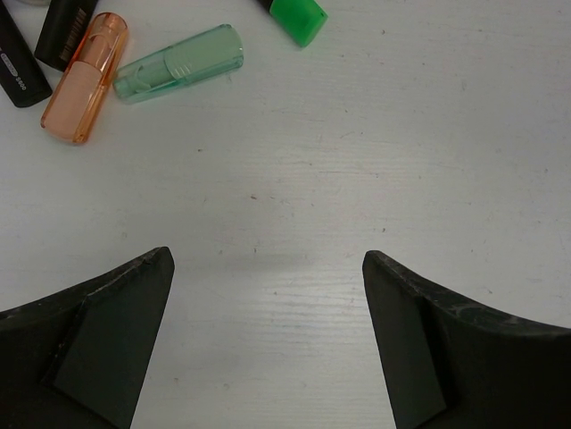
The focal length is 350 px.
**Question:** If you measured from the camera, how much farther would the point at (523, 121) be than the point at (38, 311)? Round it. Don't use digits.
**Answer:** Seventeen centimetres

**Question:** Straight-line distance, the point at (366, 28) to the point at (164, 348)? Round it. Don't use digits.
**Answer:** Twenty-six centimetres

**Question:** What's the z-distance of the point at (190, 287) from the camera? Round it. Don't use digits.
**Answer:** Twenty-four centimetres

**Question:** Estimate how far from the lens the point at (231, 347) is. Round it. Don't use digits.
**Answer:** Twenty-four centimetres

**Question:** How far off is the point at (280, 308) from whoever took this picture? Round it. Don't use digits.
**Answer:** Twenty-four centimetres

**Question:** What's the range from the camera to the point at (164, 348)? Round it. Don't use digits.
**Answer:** Twenty-four centimetres

